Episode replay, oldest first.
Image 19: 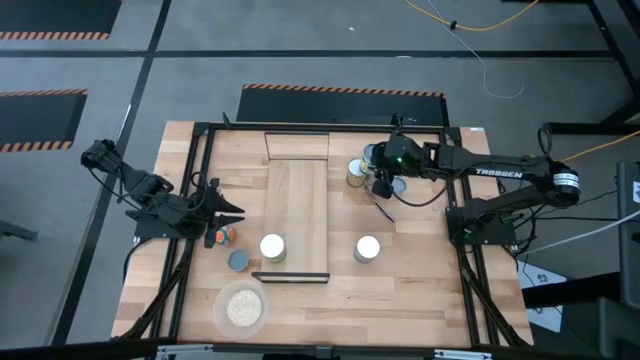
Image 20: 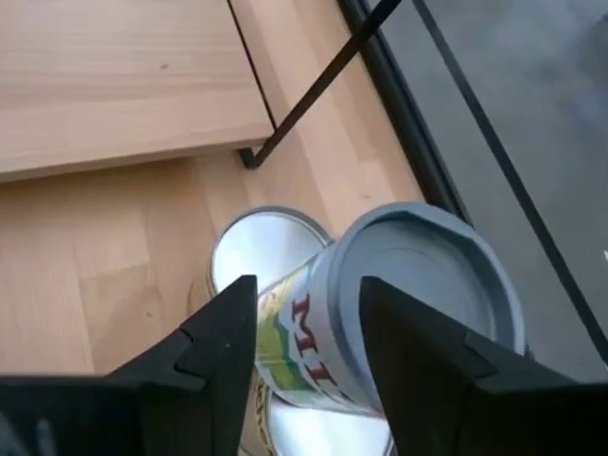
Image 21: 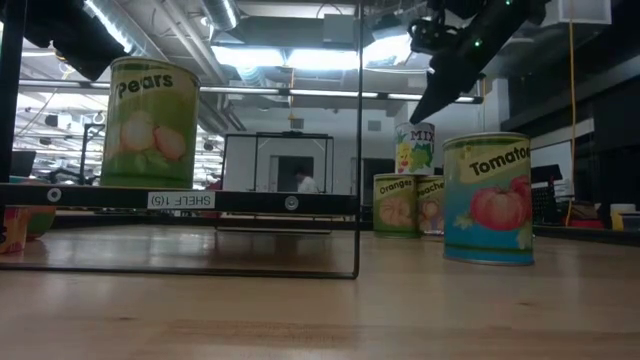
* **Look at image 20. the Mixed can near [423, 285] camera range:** 12.4cm.
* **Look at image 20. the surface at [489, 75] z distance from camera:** 203.1cm.
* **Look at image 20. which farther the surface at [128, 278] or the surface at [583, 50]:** The surface at [583, 50].
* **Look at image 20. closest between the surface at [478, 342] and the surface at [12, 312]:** The surface at [478, 342].
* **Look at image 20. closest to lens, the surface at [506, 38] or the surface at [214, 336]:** The surface at [214, 336].
